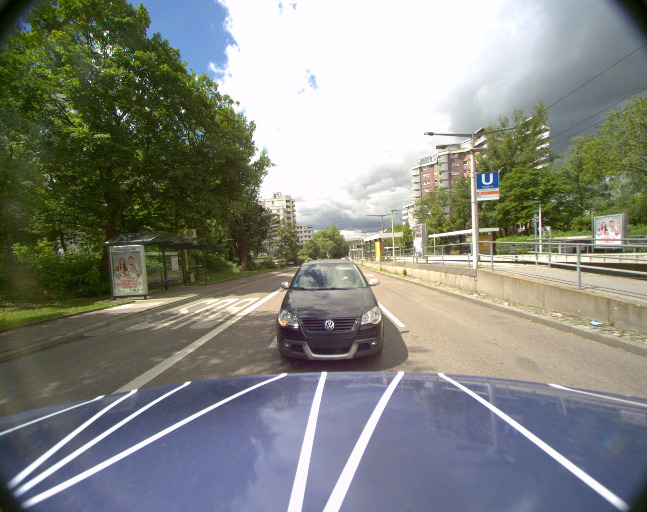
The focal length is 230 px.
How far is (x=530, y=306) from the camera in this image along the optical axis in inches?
216

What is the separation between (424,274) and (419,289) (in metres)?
1.42

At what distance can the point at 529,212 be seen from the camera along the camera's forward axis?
38799 millimetres

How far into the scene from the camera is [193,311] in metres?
7.81

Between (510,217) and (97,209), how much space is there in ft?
161

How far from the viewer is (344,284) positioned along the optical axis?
192 inches

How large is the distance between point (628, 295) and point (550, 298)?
1.17m

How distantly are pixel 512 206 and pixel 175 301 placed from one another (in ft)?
154

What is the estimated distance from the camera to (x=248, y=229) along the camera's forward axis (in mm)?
29373

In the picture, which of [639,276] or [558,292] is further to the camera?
[639,276]

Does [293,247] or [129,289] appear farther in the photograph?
[293,247]

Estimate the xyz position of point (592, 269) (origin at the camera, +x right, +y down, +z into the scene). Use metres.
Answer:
(14.74, 0.60, 12.49)

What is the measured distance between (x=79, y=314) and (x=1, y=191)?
3.67 metres

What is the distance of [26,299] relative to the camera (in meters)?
9.25

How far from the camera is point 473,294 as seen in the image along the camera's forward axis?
25.2ft

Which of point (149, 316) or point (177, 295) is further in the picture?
point (177, 295)

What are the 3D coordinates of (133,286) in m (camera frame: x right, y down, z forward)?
(-7.62, 1.10, 9.07)

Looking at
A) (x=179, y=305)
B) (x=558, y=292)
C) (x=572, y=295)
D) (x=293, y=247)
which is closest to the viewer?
(x=572, y=295)

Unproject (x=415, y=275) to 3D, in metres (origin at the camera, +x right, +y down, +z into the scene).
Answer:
(5.18, 0.97, 12.91)

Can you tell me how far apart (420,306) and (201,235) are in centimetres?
1970

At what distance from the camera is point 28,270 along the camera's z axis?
11.3 meters

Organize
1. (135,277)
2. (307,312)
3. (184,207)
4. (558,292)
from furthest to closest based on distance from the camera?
(184,207), (135,277), (558,292), (307,312)

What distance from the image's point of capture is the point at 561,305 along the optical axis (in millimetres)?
4690
